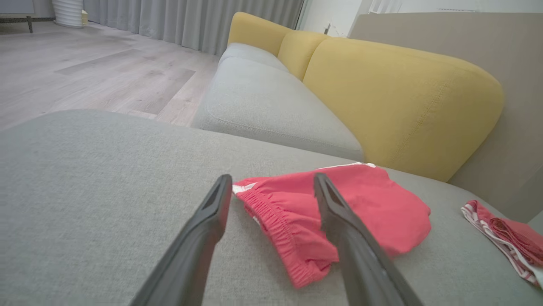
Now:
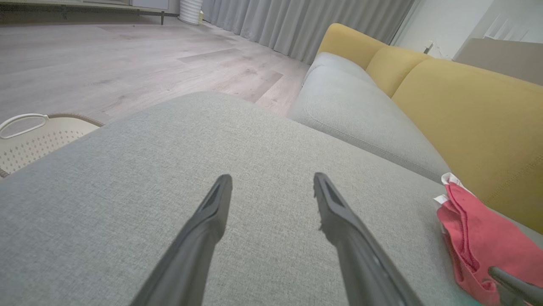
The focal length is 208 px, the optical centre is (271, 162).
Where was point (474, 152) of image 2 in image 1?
[373, 120]
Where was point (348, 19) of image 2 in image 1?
[252, 7]
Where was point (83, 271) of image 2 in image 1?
out of view
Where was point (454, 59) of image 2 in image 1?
[348, 36]
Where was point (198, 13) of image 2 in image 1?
[80, 14]
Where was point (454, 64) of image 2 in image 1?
[348, 41]
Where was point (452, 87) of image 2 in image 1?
[348, 62]
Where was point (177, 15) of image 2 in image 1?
[52, 19]
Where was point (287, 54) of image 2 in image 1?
[198, 49]
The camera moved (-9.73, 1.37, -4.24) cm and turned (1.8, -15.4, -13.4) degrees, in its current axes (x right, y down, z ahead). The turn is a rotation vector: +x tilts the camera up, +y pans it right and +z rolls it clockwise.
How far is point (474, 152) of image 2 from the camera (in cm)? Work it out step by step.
In image 1: (373, 120)
Lens distortion: too large to triangulate
Depth ≈ 66.1 cm
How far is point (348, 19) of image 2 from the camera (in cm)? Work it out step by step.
In image 1: (252, 7)
Lens distortion: small
Corrected for the turn = (252, 7) rotated by (-1.8, 15.4, 13.4) degrees = (344, 18)
Parallax in x = 344 − 348 = -4 px, too small to triangulate
Depth ≈ 306.9 cm
